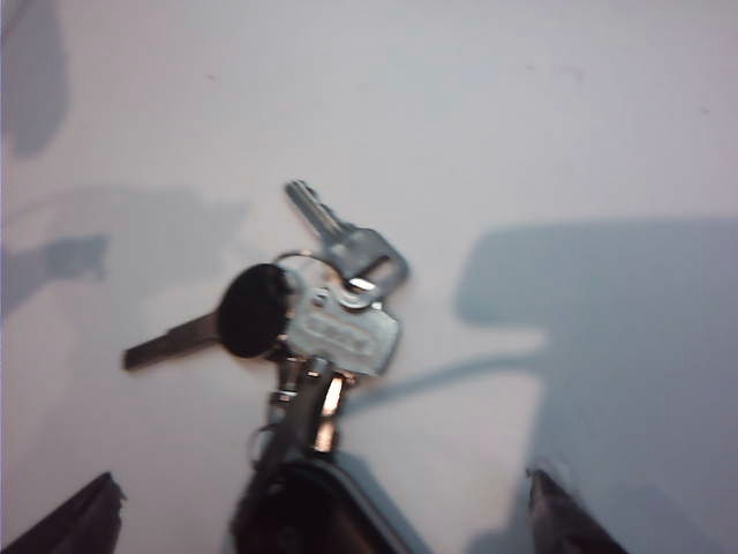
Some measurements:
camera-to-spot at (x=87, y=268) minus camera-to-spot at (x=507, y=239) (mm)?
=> 55
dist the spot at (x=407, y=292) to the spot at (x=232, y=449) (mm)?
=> 68
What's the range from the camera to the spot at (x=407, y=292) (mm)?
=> 139
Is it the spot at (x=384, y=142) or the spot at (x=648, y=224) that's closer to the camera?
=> spot at (x=648, y=224)
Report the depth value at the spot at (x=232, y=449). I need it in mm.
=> 150
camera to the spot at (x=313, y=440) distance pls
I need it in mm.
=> 133
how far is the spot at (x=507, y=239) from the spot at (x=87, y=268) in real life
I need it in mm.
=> 146
